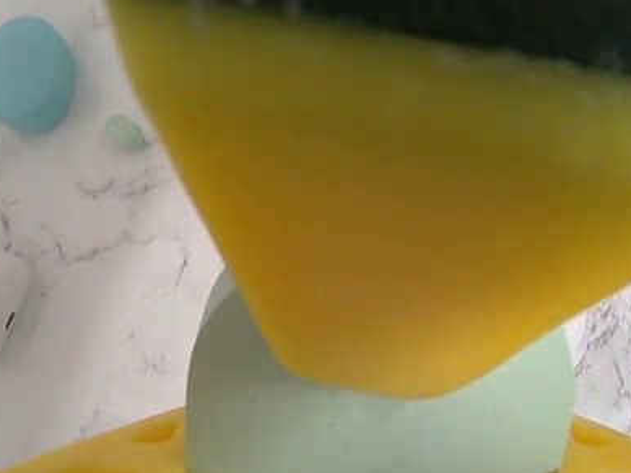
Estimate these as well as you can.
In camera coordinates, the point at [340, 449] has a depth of 64 mm.
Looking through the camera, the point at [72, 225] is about 331 mm away.
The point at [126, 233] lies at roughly 327 mm from the camera.
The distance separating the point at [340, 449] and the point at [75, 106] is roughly 329 mm.
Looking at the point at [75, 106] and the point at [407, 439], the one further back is the point at [75, 106].
